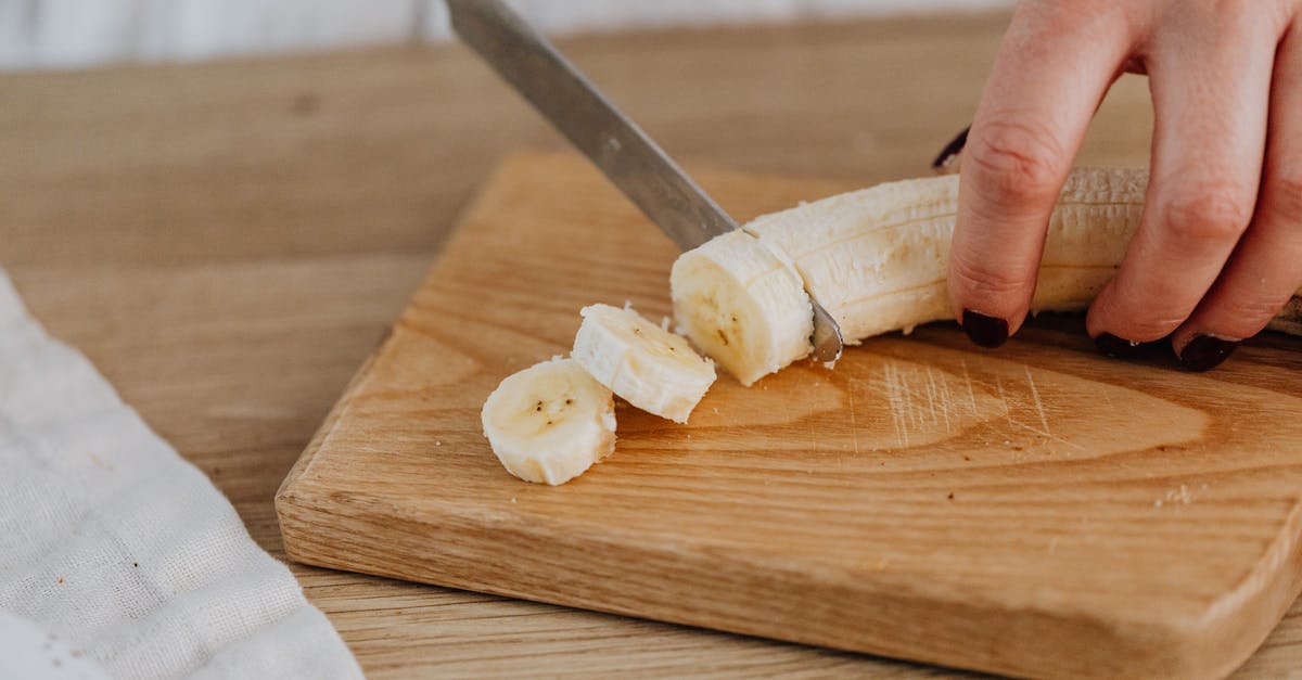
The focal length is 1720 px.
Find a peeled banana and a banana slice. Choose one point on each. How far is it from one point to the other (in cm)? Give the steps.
Peeled banana: at (911, 254), depth ≈ 37.6 cm
Banana slice: at (742, 305), depth ≈ 36.4 cm
Offset in the image plane ≈ 3.9 cm
Depth offset = 37.6 - 36.4 = 1.2 cm
Straight-line distance = √(offset in the image plane² + depth offset²) = √(3.9² + 1.2²) = 4.1 cm
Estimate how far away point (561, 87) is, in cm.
40.1
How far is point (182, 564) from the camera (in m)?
0.349
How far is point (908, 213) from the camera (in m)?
0.378
